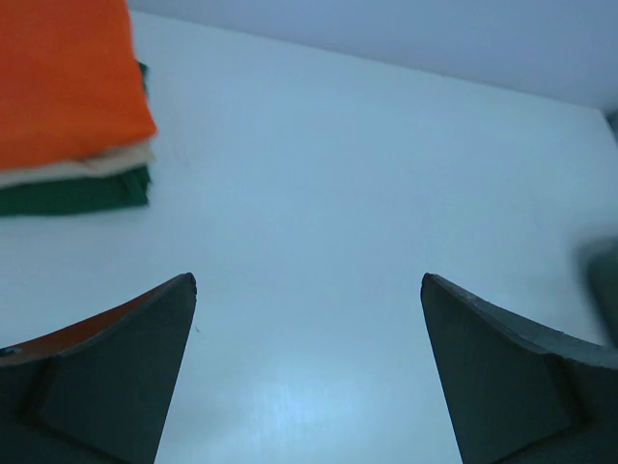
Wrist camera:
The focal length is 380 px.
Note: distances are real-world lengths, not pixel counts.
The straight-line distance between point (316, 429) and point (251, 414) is 7cm.
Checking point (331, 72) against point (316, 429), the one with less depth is point (316, 429).
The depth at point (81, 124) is 35cm.
